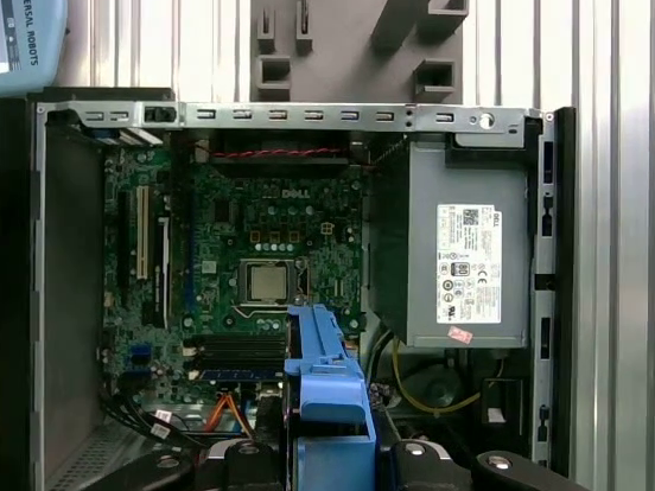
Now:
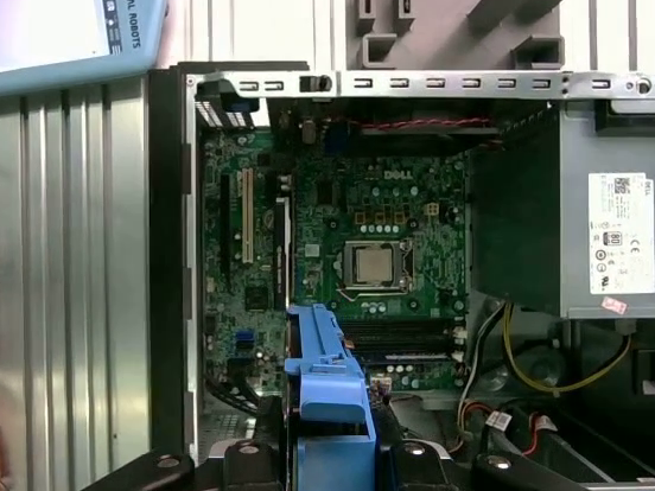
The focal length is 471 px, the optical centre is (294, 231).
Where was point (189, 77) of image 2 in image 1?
[39, 106]
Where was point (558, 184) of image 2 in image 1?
[408, 214]
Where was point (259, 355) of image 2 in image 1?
[153, 369]
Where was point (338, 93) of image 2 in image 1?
[182, 124]
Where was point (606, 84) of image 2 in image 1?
[450, 118]
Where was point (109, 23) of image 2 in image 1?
[9, 39]
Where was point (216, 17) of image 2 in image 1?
[122, 34]
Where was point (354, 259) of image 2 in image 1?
[248, 276]
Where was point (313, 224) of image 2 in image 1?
[211, 241]
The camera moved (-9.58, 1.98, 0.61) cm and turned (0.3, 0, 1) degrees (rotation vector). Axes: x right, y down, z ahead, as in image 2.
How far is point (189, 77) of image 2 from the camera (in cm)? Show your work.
In image 1: (39, 106)
Lens distortion: small
Corrected for the turn = (39, 106) rotated by (-0.3, 0, -1) degrees = (37, 113)
Parallax in x = 37 - 189 = -152 px
Pixels from centre = 37 - 294 = -257 px
Depth = (focal length * move right - pixels from centre * move ahead) / parallax = (471 * (-9.58) - (-257) * 0.61) / (-152) = (-4512.18 - (-156.77)) / (-152) = -4355.41 / (-152) = 28.7 cm
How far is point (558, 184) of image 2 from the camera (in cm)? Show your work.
In image 1: (408, 214)
Lens distortion: small
Corrected for the turn = (408, 214) rotated by (-0.3, 0, -1) degrees = (408, 214)
Parallax in x = 408 - 558 = -150 px
Pixels from centre = 408 - 294 = 114 px
Depth = (focal length * move right - pixels from centre * move ahead) / parallax = (471 * (-9.58) - 114 * 0.61) / (-150) = (-4512.18 - 69.54) / (-150) = -4581.72 / (-150) = 30.5 cm
